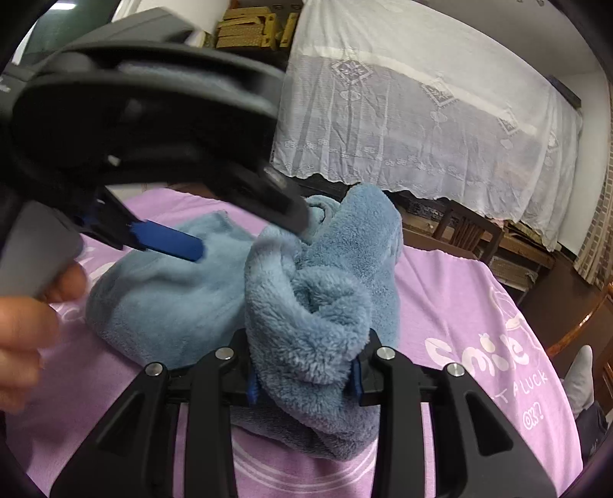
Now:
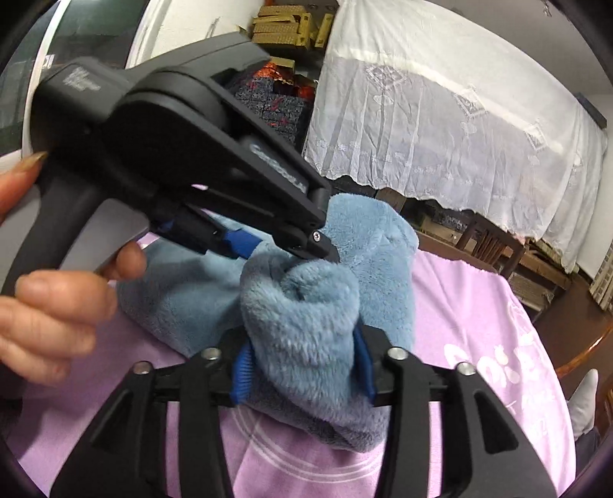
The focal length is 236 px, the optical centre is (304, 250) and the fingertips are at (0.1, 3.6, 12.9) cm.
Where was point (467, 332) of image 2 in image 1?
[448, 323]
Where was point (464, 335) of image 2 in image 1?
[446, 327]
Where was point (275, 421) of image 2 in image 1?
[249, 433]
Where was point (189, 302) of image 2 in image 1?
[152, 319]
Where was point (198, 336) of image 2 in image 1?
[164, 354]
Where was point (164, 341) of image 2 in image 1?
[135, 360]
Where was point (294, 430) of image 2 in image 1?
[269, 441]
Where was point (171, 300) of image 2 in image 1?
[135, 319]
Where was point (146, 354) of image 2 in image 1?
[118, 374]
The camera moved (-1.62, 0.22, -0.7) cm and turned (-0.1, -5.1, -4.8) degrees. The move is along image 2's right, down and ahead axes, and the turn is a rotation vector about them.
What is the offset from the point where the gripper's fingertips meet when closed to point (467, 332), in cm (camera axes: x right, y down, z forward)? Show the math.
Same point in image 1: (448, 323)
Lens distortion: too large to triangulate
Depth by eye ≈ 25.3 cm
Right of the camera ≈ 22.7 cm
Down from the camera ≈ 11.4 cm
Offset = (right, down, depth) - fingertips = (22.7, 11.4, 25.3) - (0.1, 3.6, 12.9) = (22.6, 7.8, 12.4) cm
Between the fingers? no
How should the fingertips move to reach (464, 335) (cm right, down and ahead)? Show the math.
Same point in image 1: (446, 327)
Lens distortion: too large to triangulate
Depth by eye ≈ 24.6 cm
Right of the camera ≈ 21.6 cm
Down from the camera ≈ 11.5 cm
Offset = (right, down, depth) - fingertips = (21.6, 11.5, 24.6) - (0.1, 3.6, 12.9) = (21.5, 7.9, 11.7) cm
Between the fingers? no
